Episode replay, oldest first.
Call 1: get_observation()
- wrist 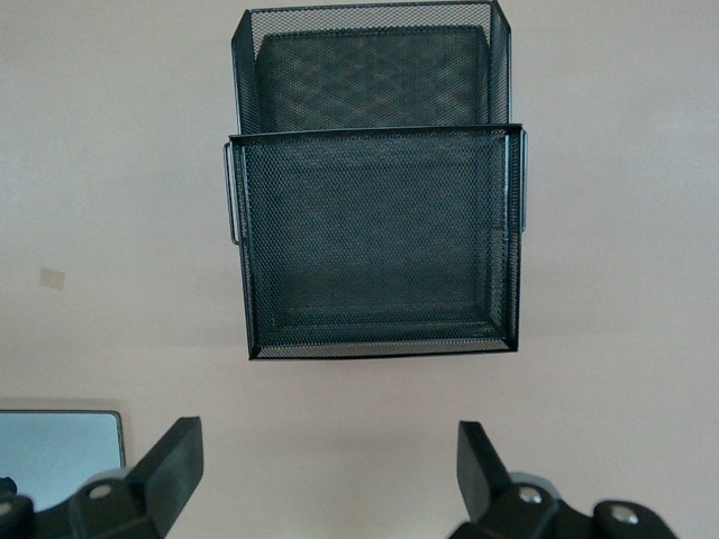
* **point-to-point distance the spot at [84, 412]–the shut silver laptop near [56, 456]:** 77mm
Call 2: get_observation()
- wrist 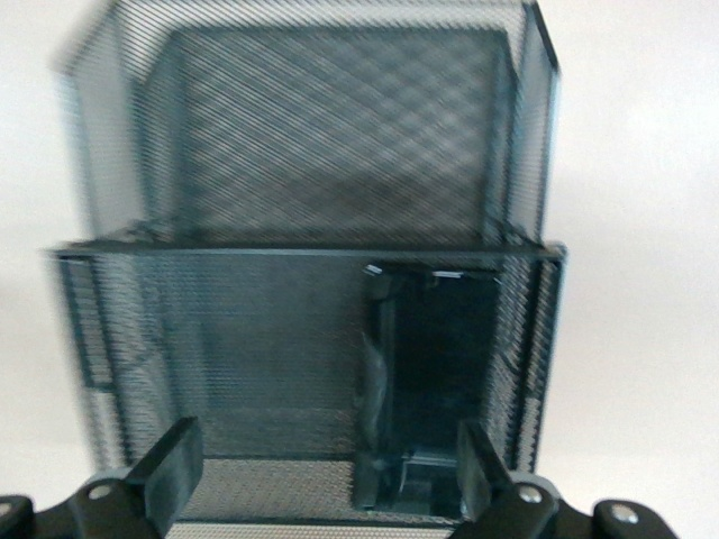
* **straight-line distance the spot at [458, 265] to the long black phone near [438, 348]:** 46mm
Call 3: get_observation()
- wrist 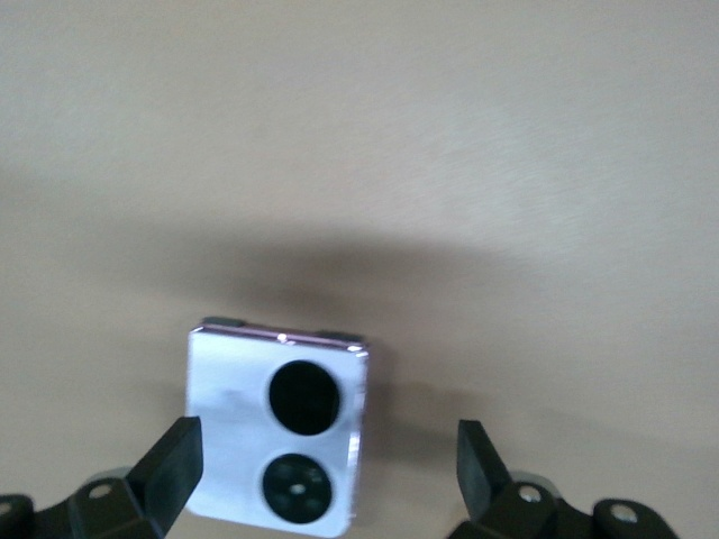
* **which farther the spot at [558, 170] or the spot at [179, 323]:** the spot at [179, 323]
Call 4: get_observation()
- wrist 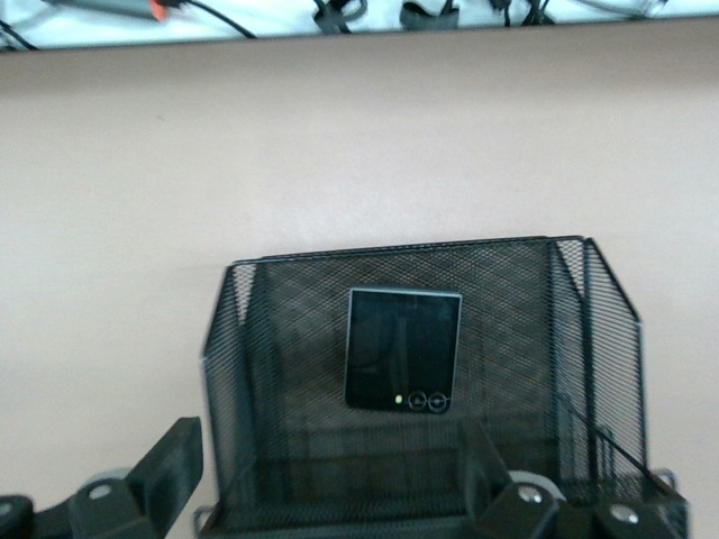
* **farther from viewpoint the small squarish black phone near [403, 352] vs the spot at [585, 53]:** the spot at [585, 53]
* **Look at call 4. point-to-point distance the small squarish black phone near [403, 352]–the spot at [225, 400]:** 116mm
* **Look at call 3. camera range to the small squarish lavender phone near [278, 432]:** 181mm
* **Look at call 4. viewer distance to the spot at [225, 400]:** 263mm
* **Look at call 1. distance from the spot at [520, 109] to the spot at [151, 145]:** 441mm
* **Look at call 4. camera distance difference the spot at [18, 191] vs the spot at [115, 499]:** 257mm
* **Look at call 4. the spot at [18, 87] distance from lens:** 355mm
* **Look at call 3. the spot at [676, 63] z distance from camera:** 165mm
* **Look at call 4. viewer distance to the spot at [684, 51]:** 352mm
